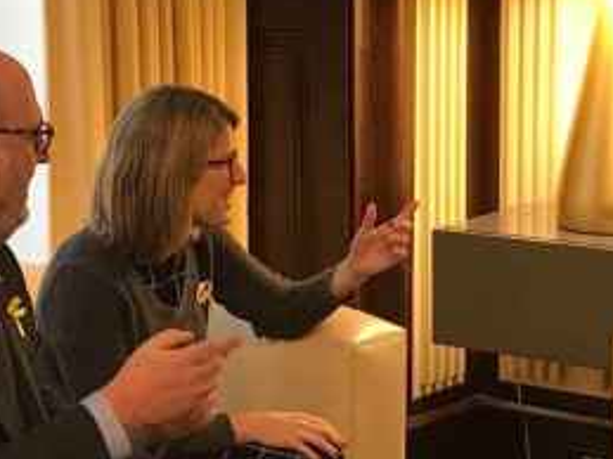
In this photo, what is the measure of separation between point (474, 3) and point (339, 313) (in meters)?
1.33

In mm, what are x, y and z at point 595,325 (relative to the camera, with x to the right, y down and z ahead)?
(588, 195, 4284)

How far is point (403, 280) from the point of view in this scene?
470 cm

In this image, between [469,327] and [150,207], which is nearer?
[150,207]

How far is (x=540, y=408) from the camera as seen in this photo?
16.3ft

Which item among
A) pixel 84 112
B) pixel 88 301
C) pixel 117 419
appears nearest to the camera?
pixel 117 419

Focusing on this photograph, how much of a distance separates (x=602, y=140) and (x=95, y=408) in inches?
80.2

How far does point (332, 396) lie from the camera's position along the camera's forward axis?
3.58 m

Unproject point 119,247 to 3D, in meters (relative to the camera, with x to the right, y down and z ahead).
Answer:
(-0.30, 0.03, 3.39)

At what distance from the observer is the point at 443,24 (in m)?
4.77

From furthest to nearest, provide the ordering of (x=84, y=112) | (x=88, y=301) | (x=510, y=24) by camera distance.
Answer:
(x=510, y=24) > (x=84, y=112) > (x=88, y=301)

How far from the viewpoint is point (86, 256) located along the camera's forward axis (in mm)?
3366

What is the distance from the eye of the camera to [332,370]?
11.7 ft

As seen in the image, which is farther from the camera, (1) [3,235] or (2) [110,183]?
(2) [110,183]

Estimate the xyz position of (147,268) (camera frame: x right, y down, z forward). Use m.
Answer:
(-0.26, 0.06, 3.47)

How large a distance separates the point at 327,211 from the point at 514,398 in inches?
30.4

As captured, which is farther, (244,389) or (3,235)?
(244,389)

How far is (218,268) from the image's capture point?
3.67 metres

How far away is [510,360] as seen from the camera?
5.00 meters

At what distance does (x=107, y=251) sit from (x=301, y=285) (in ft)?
1.44

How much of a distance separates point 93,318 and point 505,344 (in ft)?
4.41

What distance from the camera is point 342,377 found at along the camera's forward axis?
11.7 feet

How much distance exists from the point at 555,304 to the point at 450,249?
0.94 feet
